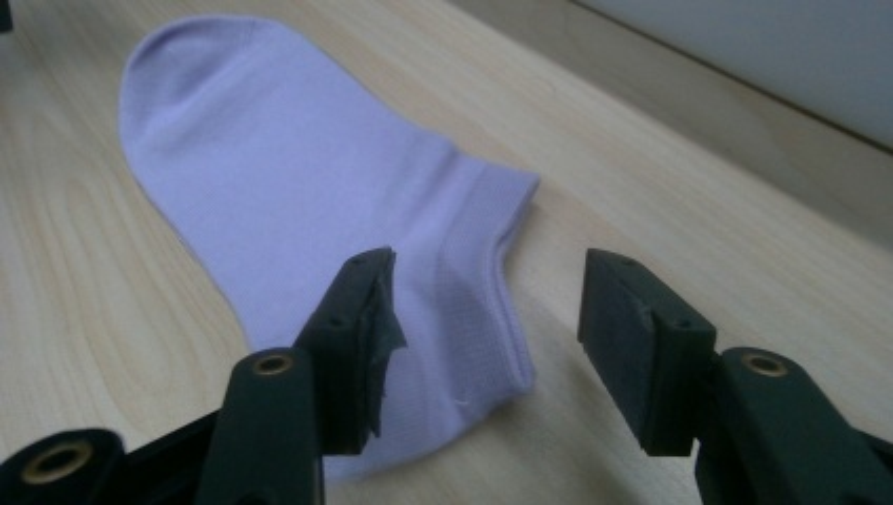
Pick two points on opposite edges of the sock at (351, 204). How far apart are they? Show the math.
True size ≈ 8.7 cm
Opposite edges: (220, 289), (450, 142)
Size in the image = √((450 − 220)² + (289 − 142)²) = 273 px
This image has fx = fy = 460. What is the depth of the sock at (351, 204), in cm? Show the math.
Distance from the camera = focal length × true size ÷ size in the image = 460 × 8.7 ÷ 273 = 14.7 cm
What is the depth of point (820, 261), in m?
0.122
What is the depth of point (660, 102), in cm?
15.6
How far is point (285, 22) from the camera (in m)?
0.207
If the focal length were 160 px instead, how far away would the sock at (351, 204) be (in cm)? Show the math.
Distance from the camera = focal length × true size ÷ size in the image = 160 × 8.7 ÷ 273 = 5.1 cm
